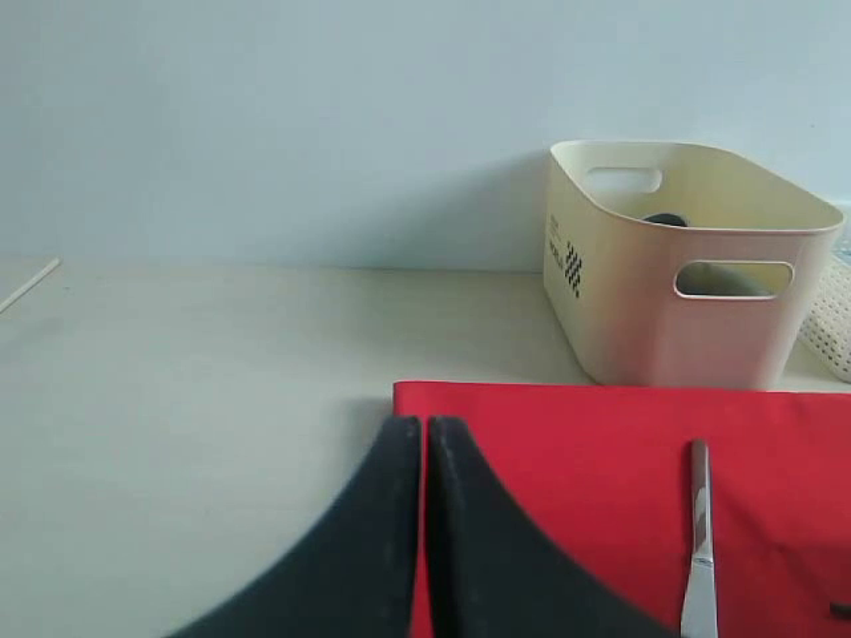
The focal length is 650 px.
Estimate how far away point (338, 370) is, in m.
0.527
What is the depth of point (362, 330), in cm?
58.7
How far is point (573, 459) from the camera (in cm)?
42.2
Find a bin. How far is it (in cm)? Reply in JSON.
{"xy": [677, 306], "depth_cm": 46.8}
